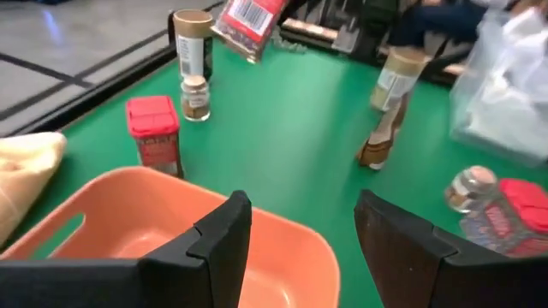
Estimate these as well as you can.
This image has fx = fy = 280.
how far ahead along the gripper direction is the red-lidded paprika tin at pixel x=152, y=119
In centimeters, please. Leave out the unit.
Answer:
18.2
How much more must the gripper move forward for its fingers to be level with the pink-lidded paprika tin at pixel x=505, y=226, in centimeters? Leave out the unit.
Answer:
15.4
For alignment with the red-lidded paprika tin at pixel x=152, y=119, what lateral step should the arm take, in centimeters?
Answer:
left: 13.7
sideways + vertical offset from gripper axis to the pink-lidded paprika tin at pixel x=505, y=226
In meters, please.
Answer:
right: 0.234; down: 0.114
